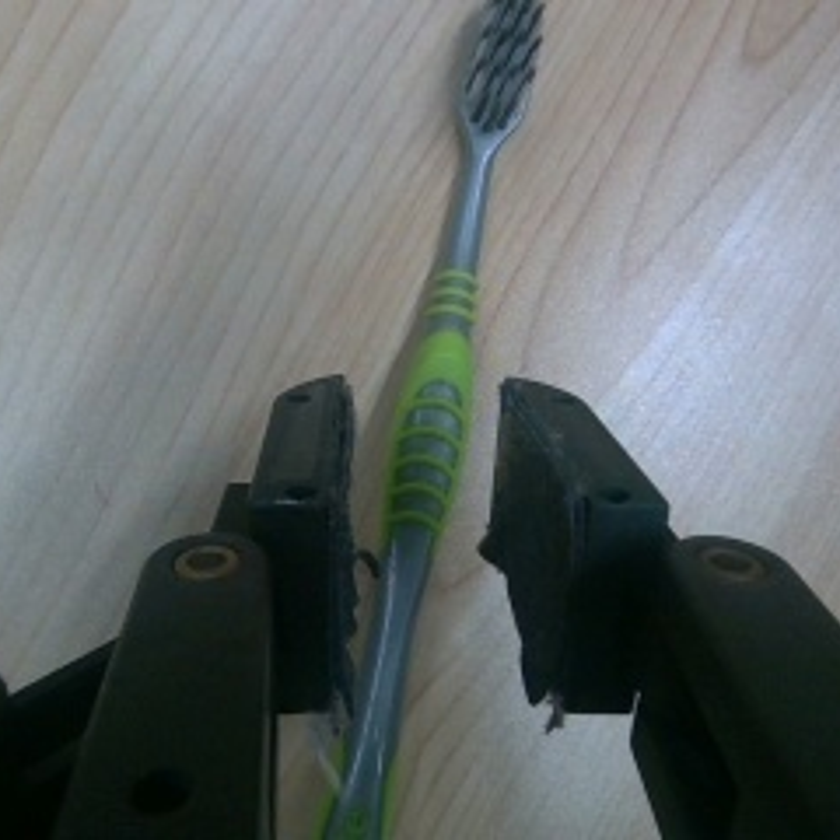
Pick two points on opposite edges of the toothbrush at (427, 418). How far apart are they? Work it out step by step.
Real size ≈ 1.2 cm
Opposite edges: (396, 412), (465, 425)
Size in the image = sqrt((465 - 396)^2 + (425 - 412)^2) = 70 px
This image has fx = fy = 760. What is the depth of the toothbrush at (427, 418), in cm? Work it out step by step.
Depth = focal length * real size / size in the image = 760 * 1.2 / 70 = 13.0 cm
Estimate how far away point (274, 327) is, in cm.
13.9
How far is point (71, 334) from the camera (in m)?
0.139
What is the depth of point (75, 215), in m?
0.141
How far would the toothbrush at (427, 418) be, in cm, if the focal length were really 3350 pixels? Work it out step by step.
Depth = focal length * real size / size in the image = 3350 * 1.2 / 70 = 57.4 cm
